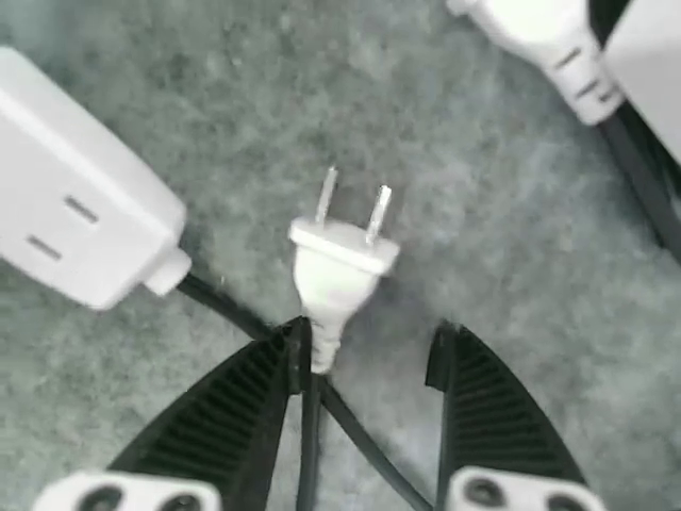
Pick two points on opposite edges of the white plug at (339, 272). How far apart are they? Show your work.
True size ≈ 2.0 cm
Edge pixels: (297, 247), (371, 292)
Size in pixels = sqrt((371 - 297)^2 + (292 - 247)^2) = 87 px
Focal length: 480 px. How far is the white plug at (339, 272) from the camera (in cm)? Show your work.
Distance from the camera = focal length * true size / size in pixels = 480 * 2.0 / 87 = 11.0 cm
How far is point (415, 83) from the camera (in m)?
0.102
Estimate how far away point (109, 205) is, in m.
0.092
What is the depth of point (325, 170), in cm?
10.9
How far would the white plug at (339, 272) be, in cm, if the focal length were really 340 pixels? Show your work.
Distance from the camera = focal length * true size / size in pixels = 340 * 2.0 / 87 = 7.8 cm
